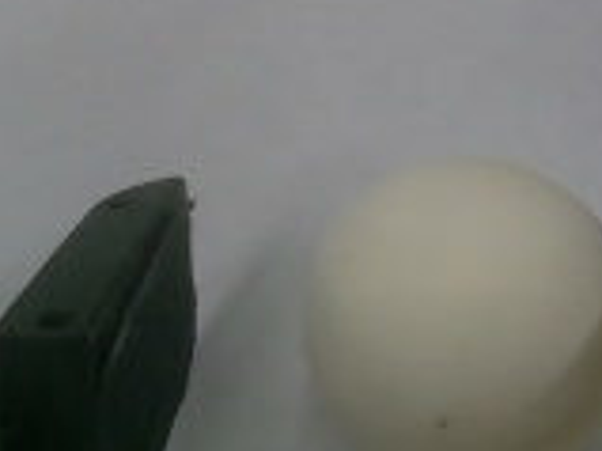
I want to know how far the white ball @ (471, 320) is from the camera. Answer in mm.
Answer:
85
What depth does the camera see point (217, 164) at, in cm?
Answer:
14.0
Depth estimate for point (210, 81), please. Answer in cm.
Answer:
15.1
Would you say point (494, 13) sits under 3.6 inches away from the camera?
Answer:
no
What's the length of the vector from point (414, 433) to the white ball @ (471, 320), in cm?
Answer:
1.4
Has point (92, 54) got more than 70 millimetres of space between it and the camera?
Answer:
yes
